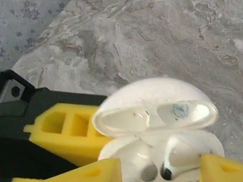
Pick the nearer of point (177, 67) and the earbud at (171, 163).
the earbud at (171, 163)
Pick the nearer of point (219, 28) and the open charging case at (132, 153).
the open charging case at (132, 153)
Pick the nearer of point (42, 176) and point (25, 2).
point (42, 176)
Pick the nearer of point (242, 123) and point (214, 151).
point (214, 151)
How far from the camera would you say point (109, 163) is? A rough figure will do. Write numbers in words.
three inches
